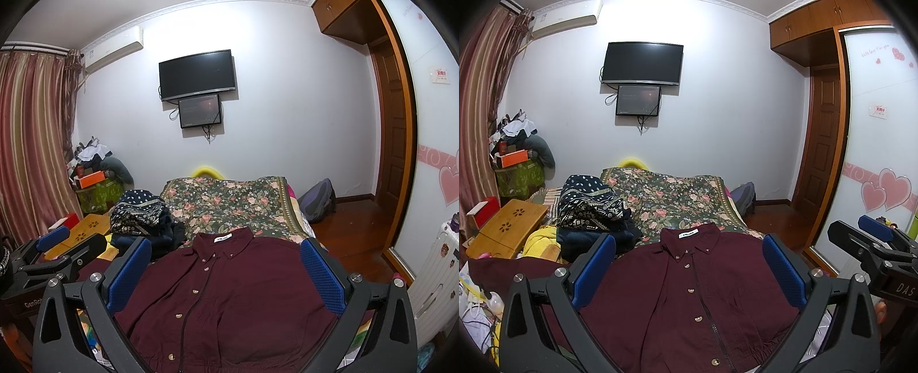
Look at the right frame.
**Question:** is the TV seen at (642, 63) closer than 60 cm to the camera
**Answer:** No

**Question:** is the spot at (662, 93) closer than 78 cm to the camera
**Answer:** No

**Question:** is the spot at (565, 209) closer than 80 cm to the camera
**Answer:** Yes

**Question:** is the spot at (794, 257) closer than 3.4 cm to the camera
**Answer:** No

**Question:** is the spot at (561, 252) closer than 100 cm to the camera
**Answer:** Yes

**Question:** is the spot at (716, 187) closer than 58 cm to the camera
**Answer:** No

